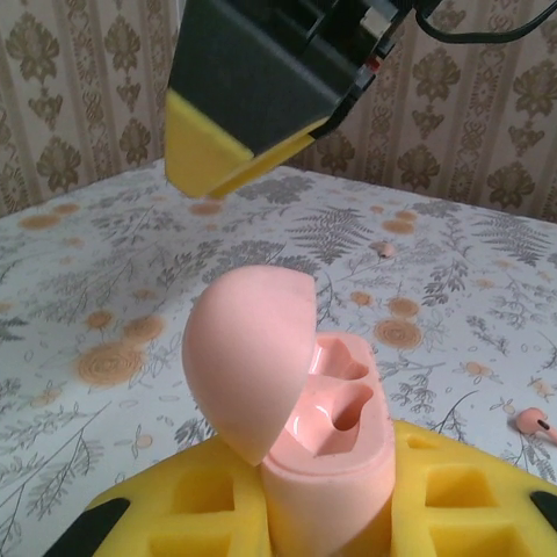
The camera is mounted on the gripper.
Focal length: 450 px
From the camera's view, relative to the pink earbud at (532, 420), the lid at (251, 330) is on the left.
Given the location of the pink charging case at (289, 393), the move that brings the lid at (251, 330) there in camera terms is 6 mm to the right, 8 mm down and 3 mm back.
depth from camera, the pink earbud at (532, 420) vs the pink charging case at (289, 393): farther
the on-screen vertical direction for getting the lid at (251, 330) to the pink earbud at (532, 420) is down
